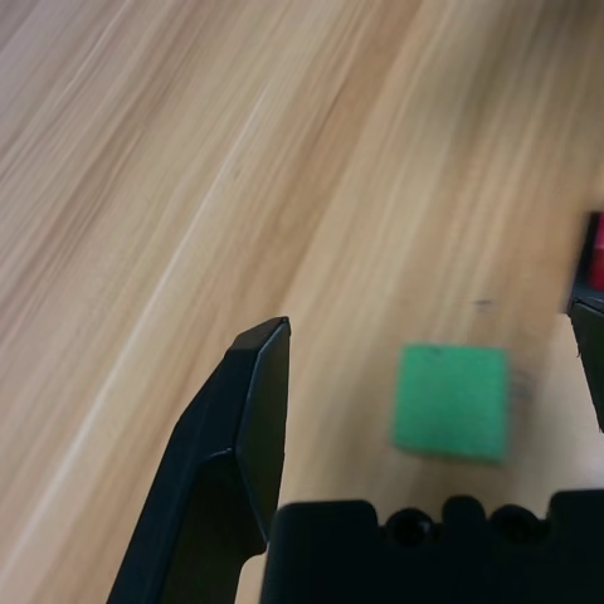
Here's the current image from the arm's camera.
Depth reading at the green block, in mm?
~224 mm.
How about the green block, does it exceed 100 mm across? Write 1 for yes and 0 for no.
0
